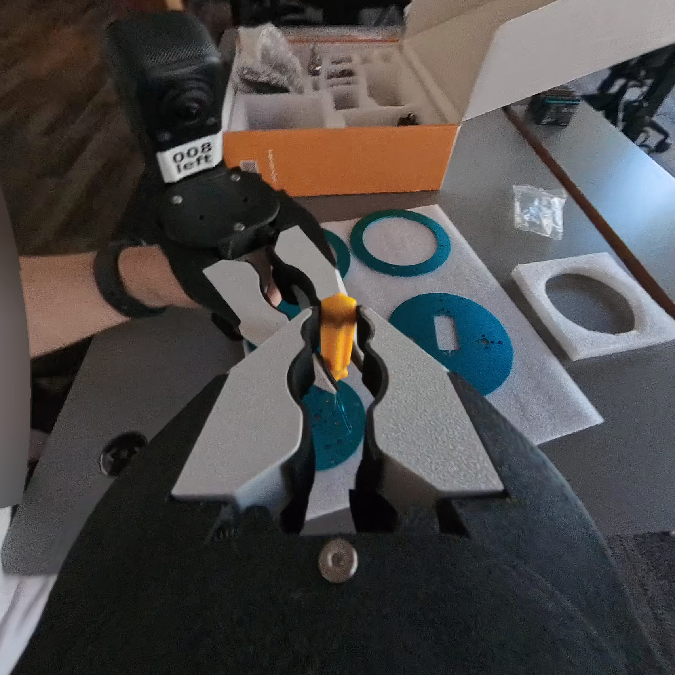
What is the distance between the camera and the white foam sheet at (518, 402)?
0.272 m

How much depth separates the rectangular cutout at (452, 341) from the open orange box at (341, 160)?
0.095 m

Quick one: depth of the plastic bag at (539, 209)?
0.411 m

